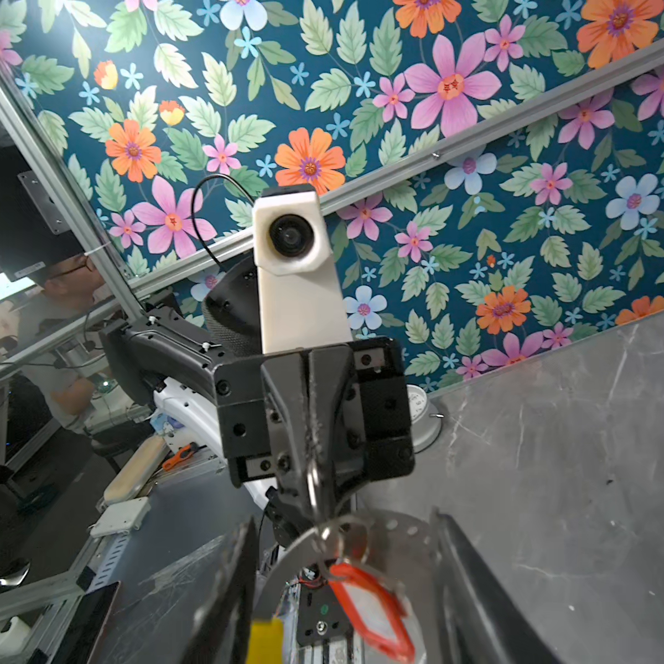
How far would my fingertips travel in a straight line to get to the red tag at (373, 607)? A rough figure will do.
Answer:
Looks like 3 cm.
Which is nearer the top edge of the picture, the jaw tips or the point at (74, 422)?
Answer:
The point at (74, 422) is nearer the top of the picture than the jaw tips.
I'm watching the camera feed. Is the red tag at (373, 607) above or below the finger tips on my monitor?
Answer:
In the picture, the red tag at (373, 607) is below the finger tips.
